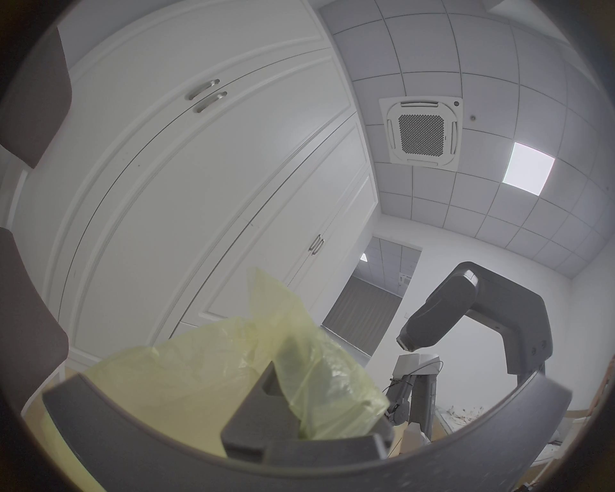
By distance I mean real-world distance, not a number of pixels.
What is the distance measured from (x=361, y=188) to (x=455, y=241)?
2.191 metres

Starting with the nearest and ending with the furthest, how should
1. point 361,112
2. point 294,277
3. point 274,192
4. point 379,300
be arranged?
point 274,192 < point 294,277 < point 361,112 < point 379,300

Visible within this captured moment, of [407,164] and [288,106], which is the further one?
[407,164]

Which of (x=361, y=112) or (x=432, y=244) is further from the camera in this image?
(x=432, y=244)

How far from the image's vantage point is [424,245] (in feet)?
7.593

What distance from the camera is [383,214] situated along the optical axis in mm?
2969

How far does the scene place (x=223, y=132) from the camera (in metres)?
0.403

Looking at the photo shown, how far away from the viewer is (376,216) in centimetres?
287.8

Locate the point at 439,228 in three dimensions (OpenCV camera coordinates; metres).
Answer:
(2.179, -0.287, 2.278)

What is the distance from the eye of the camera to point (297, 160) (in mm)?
636

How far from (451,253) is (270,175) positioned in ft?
9.054

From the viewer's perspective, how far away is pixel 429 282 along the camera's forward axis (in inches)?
80.24

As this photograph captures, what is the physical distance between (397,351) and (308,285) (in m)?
1.927

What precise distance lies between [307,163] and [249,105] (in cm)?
33.8

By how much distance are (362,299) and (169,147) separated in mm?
6788

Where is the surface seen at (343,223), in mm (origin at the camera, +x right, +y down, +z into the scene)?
(234, -146, 1039)

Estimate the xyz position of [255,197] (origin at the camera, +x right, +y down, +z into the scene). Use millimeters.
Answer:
(-182, -173, 561)

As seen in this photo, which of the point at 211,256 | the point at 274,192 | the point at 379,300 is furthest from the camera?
the point at 379,300

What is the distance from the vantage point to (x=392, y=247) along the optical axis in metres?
3.607

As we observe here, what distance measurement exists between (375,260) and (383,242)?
3.959 ft

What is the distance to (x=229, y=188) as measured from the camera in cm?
48.2

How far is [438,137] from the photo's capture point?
125.0 centimetres

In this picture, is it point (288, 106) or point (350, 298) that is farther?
point (350, 298)
